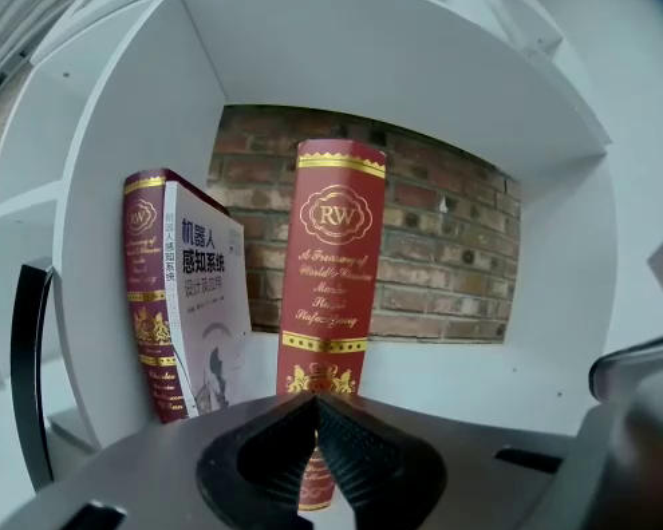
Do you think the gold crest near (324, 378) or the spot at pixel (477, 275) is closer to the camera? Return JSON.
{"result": "gold crest near (324, 378)"}
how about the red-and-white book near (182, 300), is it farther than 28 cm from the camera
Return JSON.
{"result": false}
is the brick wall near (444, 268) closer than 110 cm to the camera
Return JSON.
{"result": true}
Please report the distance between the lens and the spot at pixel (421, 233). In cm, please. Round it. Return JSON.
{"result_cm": 44}
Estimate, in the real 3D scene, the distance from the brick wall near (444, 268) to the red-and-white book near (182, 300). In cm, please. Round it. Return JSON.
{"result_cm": 50}
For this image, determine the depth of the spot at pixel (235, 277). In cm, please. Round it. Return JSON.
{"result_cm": 26}
